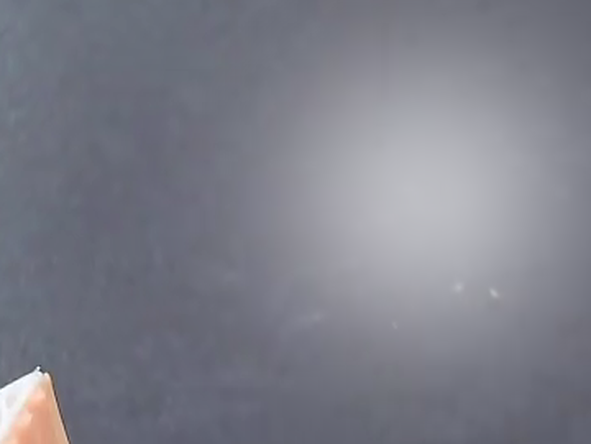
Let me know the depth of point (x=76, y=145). 48.6 cm.
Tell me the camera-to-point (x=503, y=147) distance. 46.1 cm.
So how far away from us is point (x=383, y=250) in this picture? 43.3 cm.
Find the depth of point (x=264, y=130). 47.9 cm.
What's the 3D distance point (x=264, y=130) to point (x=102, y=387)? 16.2 cm.
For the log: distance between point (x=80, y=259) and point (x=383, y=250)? 15.2 cm.
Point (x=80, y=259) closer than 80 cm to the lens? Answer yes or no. Yes.
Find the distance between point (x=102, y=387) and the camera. 40.7 cm.
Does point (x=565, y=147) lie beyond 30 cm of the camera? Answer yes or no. Yes.
